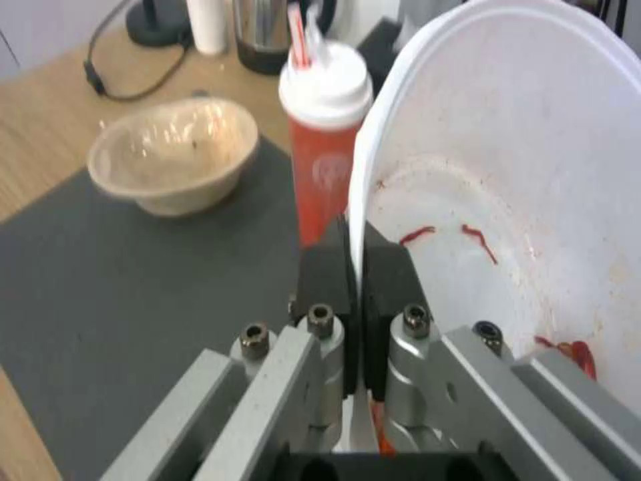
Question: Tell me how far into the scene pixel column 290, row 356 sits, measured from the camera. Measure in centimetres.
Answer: About 7.5 centimetres

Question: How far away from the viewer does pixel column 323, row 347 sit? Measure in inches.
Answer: About 3.4 inches

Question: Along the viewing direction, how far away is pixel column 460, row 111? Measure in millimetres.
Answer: About 182 millimetres

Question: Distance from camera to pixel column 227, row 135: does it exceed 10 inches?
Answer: Yes

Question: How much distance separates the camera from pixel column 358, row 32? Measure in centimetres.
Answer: About 64.4 centimetres

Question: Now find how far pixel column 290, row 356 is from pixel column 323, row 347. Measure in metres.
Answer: About 0.014 metres

